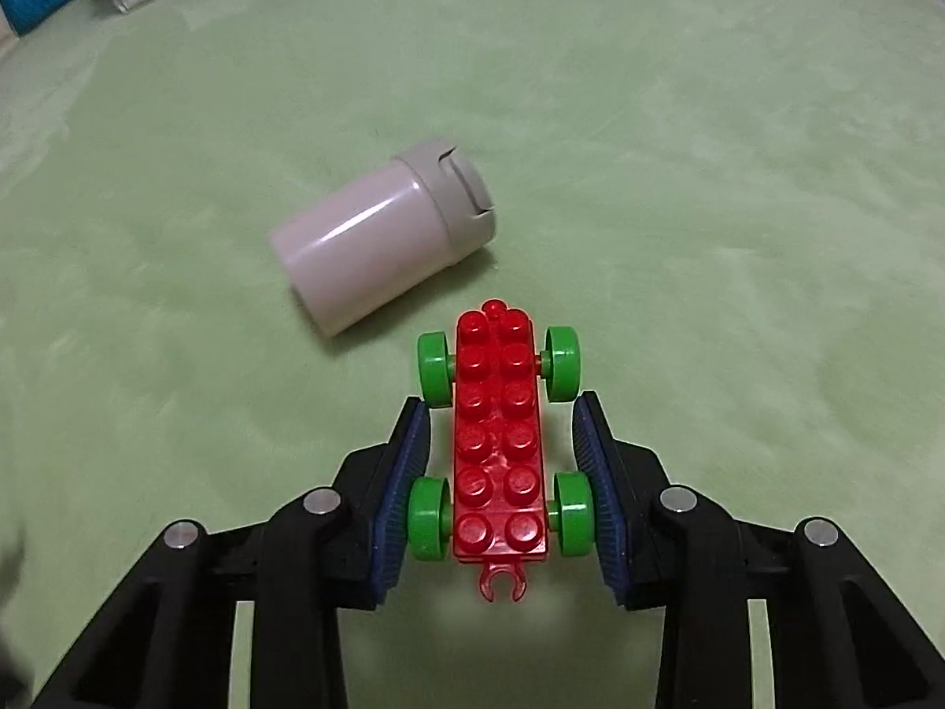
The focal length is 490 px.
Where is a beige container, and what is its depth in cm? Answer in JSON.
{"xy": [381, 244], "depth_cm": 15.6}
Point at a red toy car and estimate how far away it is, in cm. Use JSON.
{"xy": [499, 444], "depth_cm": 9.9}
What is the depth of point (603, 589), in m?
0.12
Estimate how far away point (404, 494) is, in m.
0.09
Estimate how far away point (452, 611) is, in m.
0.12
